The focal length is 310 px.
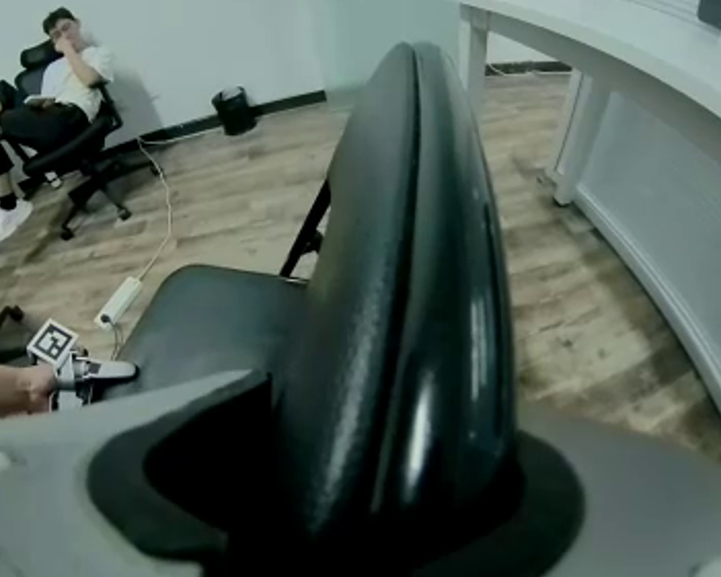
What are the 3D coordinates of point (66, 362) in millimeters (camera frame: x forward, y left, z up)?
(372, 450, -140)

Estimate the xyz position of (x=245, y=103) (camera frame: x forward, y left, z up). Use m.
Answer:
(1.594, 0.706, 1.119)

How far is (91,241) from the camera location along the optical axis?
1.241m

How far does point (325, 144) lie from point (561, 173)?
1.138 metres

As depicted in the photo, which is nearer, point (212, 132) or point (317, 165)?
point (317, 165)

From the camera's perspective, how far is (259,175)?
4.579 feet

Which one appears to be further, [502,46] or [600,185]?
[502,46]

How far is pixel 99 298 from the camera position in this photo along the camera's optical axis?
103.2cm

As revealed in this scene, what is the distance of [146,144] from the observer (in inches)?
68.40

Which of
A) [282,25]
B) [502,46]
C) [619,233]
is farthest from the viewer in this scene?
[502,46]

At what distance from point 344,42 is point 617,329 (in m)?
1.789

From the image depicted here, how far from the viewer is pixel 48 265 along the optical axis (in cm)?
117.0

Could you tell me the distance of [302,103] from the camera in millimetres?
1753

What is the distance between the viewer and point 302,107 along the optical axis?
1.795 metres

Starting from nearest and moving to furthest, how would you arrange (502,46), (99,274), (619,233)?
(619,233) → (99,274) → (502,46)

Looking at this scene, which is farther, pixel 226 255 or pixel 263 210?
pixel 263 210

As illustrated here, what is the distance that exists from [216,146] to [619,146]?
1977 millimetres

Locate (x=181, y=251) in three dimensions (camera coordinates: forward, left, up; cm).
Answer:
(115.0, 73.3, 13.1)

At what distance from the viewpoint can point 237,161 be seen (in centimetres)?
149.9

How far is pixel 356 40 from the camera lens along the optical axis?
4.421ft

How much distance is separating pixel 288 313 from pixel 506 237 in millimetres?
859

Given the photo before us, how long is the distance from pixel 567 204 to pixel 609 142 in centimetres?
30.8

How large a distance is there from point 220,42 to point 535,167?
1.850m
